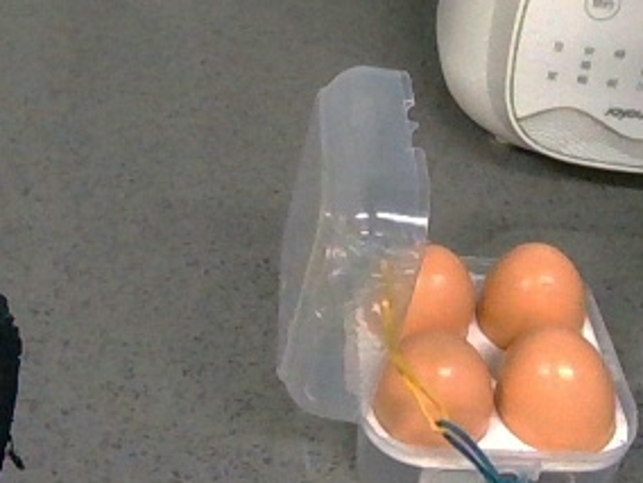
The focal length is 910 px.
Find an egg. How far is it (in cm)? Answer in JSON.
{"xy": [555, 386], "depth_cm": 30.7}
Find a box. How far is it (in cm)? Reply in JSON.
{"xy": [358, 216], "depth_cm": 26.8}
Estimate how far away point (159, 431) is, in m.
0.347
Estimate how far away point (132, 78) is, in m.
0.592
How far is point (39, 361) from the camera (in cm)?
37.5
